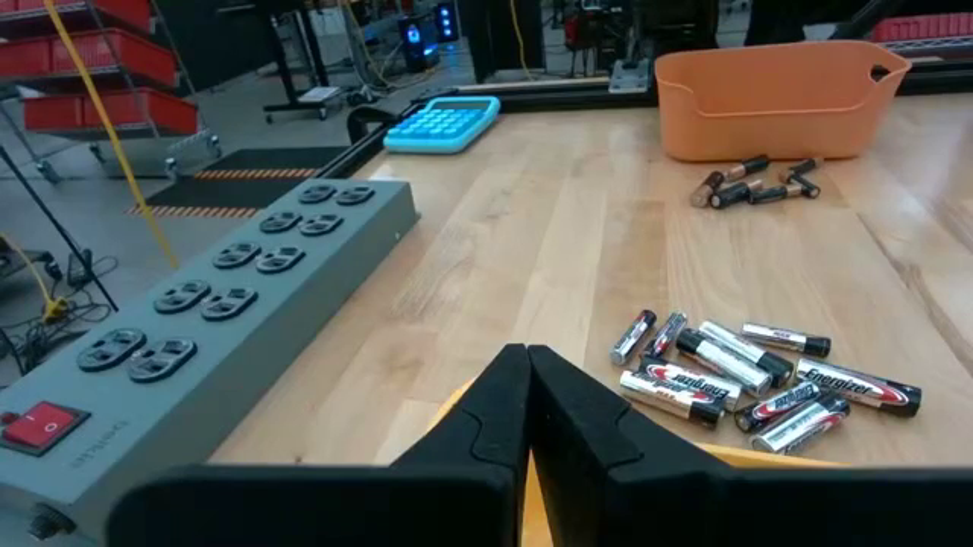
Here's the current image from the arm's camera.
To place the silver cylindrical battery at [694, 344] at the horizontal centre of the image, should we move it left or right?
left
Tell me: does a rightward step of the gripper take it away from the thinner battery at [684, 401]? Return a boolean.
false
